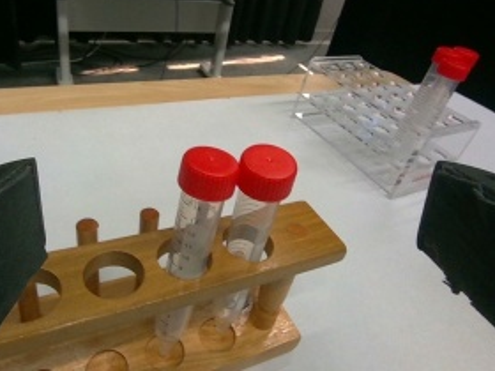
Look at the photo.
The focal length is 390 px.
Quick check: width of the red cap at (x=209, y=170)? [cm] 1.9 cm
